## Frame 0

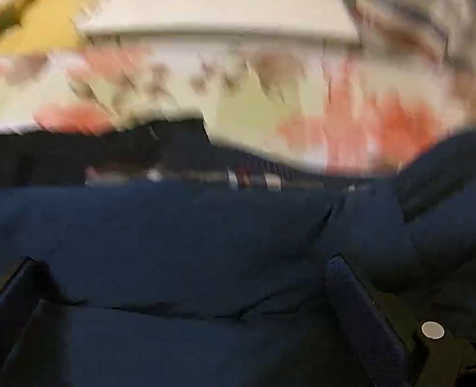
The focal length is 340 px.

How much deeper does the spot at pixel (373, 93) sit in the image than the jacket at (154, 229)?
4.7in
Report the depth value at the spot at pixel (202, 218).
4.7in
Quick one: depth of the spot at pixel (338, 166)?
7.7in
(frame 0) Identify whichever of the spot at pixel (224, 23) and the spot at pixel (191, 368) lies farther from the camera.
The spot at pixel (224, 23)
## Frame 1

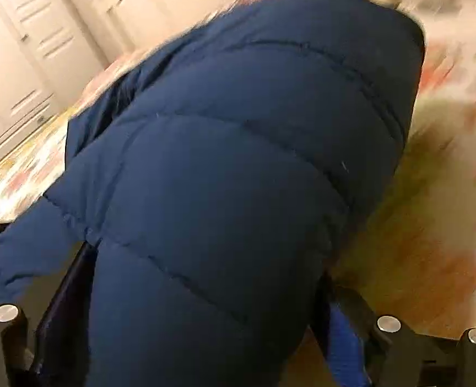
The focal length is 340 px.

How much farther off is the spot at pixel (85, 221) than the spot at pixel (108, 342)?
0.8in
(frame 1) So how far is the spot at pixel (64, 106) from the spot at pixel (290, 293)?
93.7in
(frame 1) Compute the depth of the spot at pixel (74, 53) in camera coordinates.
79.9in
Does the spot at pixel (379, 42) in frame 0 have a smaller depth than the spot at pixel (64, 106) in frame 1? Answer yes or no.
Yes
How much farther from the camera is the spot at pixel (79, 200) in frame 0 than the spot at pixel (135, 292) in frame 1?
1.3in
